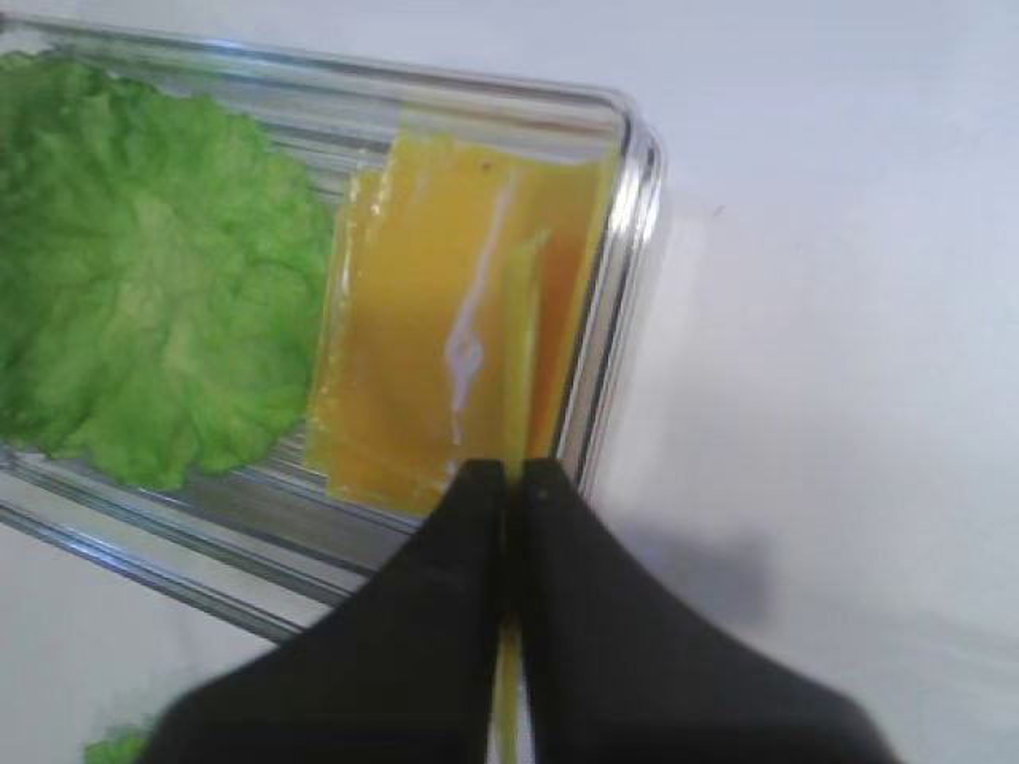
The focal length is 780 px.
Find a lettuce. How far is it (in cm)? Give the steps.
Location: (164, 239)
Edges: (165, 96), (165, 487)
Size in pixels = 487 - 96 = 391 px
True size ≈ 11.7 cm
Distance from the camera = focal length · true size / size in pixels = 780 · 11.7 / 391 = 23.3 cm
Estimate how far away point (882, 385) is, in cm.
19.8
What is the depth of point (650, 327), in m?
0.218
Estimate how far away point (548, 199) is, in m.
0.179
